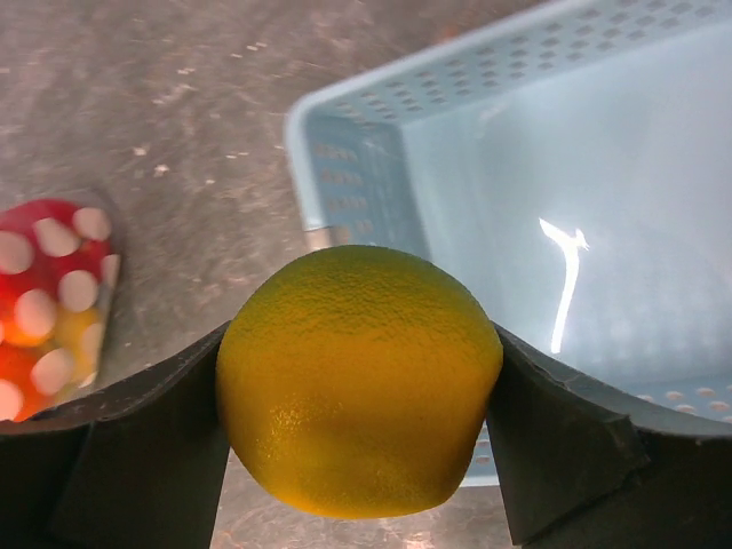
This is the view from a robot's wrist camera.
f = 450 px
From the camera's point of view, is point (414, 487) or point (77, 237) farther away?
point (77, 237)

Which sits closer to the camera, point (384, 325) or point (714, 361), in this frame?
point (384, 325)

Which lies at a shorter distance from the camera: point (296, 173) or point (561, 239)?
point (296, 173)

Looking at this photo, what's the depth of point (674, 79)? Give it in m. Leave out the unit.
0.242

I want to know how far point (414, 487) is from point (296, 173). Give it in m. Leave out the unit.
0.167

